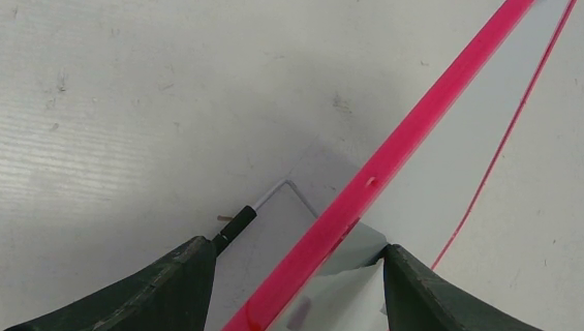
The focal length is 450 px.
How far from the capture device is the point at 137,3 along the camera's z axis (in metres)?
0.288

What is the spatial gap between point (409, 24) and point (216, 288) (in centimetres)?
27.9

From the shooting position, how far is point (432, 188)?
157mm

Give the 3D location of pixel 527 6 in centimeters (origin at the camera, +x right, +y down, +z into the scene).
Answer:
(6.8, -4.5, 12.8)

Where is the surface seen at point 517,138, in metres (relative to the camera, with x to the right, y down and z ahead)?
(0.241, -0.029, 0.468)

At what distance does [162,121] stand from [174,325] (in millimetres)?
198

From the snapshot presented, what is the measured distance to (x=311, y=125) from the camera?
343mm

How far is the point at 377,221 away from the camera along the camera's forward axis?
12.9 cm

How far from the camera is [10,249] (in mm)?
243

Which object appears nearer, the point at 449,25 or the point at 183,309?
the point at 183,309

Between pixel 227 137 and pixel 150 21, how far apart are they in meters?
0.086

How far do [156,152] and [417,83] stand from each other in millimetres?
237

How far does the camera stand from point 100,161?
269mm

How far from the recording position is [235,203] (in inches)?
12.10

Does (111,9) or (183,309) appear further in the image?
(111,9)

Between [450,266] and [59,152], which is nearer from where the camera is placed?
[59,152]

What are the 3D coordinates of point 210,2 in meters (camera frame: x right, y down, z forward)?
(-0.054, -0.109, 0.312)

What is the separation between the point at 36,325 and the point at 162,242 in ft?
0.679

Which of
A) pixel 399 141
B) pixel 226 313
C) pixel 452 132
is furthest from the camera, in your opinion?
pixel 226 313

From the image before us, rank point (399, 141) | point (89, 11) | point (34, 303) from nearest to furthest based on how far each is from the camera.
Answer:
1. point (399, 141)
2. point (34, 303)
3. point (89, 11)

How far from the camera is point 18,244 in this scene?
0.804 ft

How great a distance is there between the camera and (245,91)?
31.9 centimetres

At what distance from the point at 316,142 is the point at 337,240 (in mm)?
254
